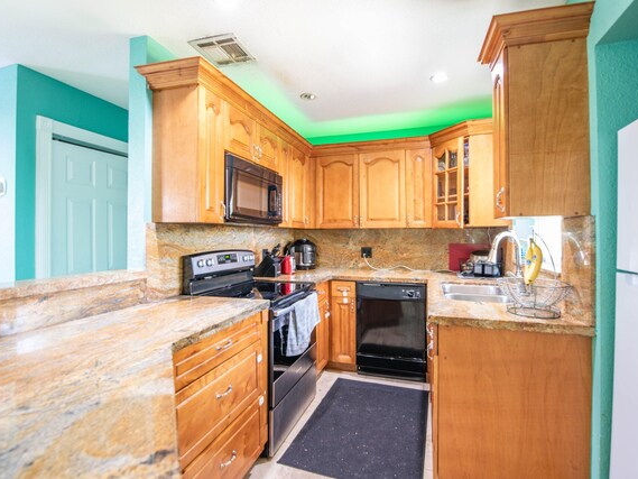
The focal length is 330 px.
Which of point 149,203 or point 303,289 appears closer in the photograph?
point 149,203

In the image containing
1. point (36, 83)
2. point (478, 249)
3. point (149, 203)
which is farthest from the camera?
point (478, 249)

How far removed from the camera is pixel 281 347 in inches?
75.6

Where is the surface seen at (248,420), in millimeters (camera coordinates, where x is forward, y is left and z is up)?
(1620, 354, -899)

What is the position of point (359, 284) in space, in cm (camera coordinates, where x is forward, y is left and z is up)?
(291, -36, -40)

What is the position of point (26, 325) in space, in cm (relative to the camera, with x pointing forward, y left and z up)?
(127, 116, -34)

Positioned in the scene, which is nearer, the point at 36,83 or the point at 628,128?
the point at 628,128

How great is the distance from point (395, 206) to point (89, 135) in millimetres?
2670

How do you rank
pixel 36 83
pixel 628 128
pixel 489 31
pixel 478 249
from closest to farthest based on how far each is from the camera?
pixel 628 128 → pixel 489 31 → pixel 36 83 → pixel 478 249

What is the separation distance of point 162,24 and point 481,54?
167cm

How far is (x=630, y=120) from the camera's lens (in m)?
1.27

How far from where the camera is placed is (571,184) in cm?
141

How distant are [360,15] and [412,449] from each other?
2419 millimetres

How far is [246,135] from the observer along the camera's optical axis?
2209mm

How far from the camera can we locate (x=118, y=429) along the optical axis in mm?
489

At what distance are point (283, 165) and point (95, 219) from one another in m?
1.57

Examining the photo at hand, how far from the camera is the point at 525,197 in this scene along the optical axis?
1.46m

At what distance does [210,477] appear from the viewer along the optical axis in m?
1.33

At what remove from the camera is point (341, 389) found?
2670mm

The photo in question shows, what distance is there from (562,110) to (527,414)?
1298mm

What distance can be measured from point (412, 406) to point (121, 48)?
3.07 metres

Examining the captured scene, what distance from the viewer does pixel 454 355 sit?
1459 mm

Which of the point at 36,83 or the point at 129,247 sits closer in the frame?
the point at 129,247
